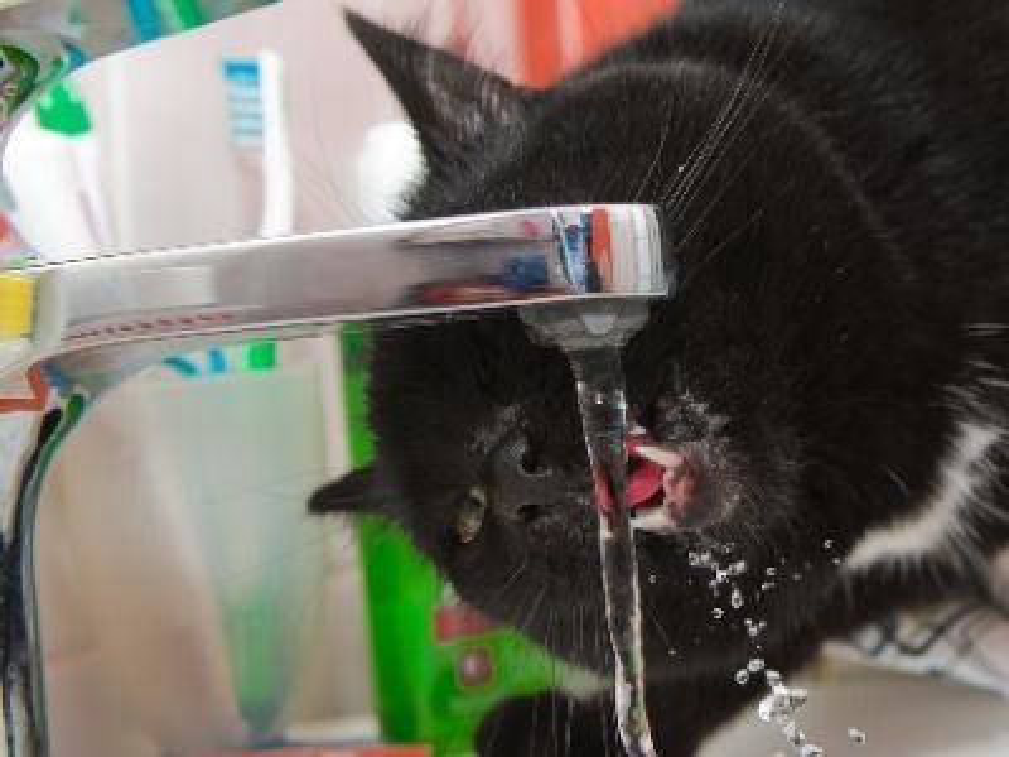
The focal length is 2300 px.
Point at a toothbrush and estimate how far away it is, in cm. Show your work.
Location: (276, 157)
Edges: (261, 51), (268, 367)
Size in the image = √((268 - 261)² + (367 - 51)²) = 316 px
Physical size ≈ 9.5 cm
Depth = focal length × physical size / size in the image = 2300 × 9.5 / 316 = 69.1 cm
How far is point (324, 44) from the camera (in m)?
0.71
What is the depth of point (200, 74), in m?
0.69
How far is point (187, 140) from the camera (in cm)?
68.6
